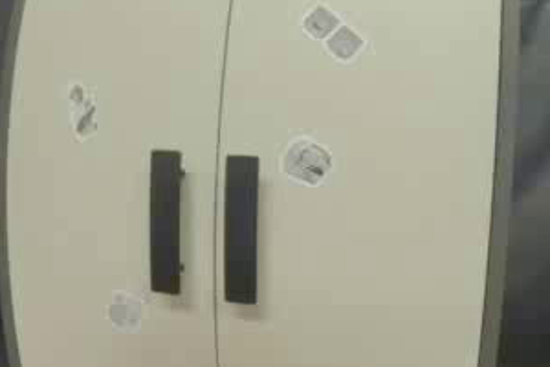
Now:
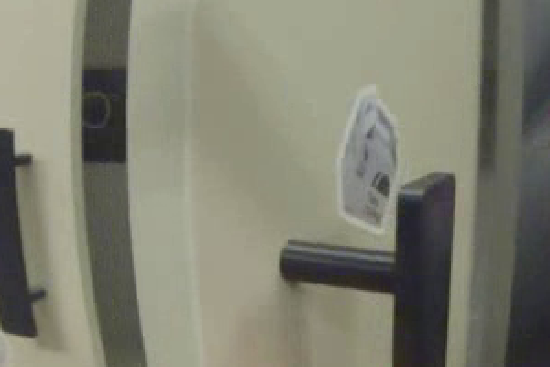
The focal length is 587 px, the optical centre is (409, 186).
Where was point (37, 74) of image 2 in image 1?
[193, 115]
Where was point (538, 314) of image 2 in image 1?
[540, 329]
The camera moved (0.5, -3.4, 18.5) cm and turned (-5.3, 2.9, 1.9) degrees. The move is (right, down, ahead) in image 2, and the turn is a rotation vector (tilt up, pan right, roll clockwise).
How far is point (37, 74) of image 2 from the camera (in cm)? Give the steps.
Match in image 1: (193, 115)
Lens distortion: too large to triangulate
Depth ≈ 30.8 cm
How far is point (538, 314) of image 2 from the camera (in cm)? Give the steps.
Match in image 1: (540, 329)
Lens distortion: too large to triangulate
Depth ≈ 89.4 cm
